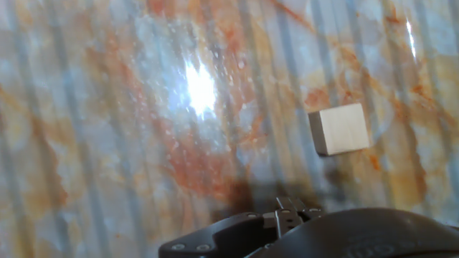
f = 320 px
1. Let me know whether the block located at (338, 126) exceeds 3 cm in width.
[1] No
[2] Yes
[2]
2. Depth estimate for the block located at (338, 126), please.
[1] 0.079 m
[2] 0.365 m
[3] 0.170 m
[2]
